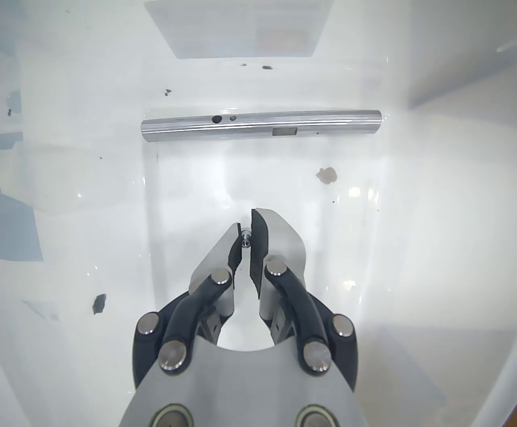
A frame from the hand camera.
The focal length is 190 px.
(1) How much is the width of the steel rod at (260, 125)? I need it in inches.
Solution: 0.6 inches
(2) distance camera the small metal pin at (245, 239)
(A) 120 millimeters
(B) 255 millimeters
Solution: A
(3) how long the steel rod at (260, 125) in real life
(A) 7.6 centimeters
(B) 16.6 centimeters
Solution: B
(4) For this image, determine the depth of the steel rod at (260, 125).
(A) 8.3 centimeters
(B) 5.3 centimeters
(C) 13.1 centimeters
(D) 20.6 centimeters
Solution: C
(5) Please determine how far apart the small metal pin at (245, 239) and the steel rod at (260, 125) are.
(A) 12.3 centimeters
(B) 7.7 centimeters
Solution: B
